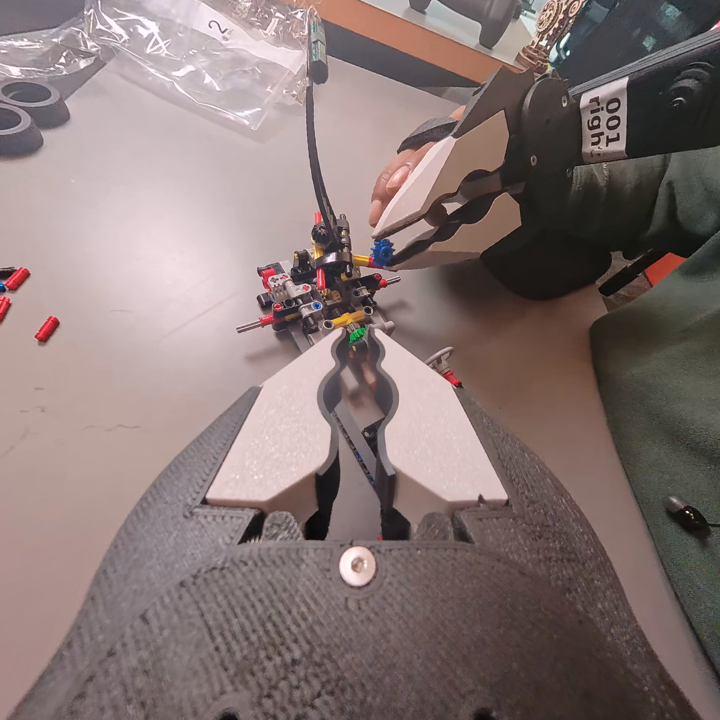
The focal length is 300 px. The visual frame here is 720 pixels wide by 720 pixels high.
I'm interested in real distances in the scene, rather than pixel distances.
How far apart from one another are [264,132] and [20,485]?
0.36 metres

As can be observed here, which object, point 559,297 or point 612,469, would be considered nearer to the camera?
point 612,469

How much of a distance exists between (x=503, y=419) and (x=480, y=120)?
193 mm

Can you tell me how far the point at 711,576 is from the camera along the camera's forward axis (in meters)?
0.19

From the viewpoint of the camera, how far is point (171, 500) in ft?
0.21

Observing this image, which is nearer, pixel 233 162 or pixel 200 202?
pixel 200 202

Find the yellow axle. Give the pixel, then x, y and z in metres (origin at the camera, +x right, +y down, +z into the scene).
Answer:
[360,259], at (0.000, -0.068, 0.203)

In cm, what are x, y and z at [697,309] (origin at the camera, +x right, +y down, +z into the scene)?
(26.4, -3.9, 23.6)

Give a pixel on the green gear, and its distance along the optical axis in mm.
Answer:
(357,334), 196 mm

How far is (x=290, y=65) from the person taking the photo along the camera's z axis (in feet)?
1.16

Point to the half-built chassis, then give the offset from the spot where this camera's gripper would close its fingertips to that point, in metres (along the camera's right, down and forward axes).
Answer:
(315,288), offset (-0.031, -0.035, 0.057)

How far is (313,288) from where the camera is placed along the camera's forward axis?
210 millimetres

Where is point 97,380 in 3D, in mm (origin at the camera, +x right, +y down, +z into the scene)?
(-150, 12, 172)

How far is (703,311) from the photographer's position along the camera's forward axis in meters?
0.23

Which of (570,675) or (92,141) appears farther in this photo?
(92,141)

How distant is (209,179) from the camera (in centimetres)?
27.2

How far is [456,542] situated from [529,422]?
210 mm

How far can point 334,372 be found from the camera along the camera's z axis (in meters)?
0.10

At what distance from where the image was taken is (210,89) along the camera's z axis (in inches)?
12.73

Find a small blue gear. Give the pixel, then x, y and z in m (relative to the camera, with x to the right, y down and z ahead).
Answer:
(381, 254), at (0.011, -0.055, 0.156)

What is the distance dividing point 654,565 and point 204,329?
347 millimetres
